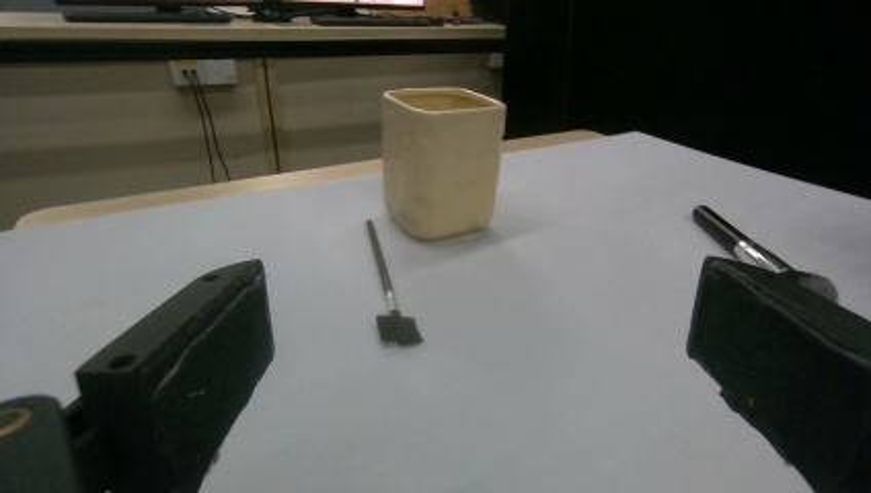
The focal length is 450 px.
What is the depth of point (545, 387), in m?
0.24
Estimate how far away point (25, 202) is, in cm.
117.7
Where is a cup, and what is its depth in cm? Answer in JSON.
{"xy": [442, 124], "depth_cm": 31.9}
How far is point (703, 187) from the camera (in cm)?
50.9
